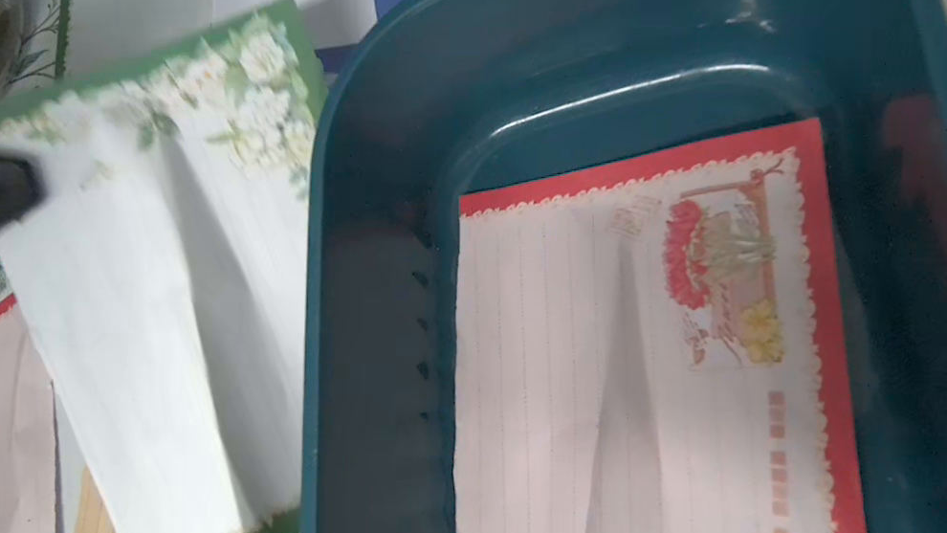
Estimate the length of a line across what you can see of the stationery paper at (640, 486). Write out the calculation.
Physical span ≈ 12.2 cm
Edges: (456, 507), (855, 462)
Apparent span = √((855 − 456)² + (507 − 462)²) = 402 px
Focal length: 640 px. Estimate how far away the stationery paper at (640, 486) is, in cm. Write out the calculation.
Distance = focal length × physical span / apparent span = 640 × 12.2 / 402 = 19.4 cm
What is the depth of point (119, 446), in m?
0.225
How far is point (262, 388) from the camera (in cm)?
22.9
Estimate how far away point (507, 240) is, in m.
0.232
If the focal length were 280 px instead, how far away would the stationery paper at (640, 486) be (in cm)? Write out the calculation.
Distance = focal length × physical span / apparent span = 280 × 12.2 / 402 = 8.5 cm
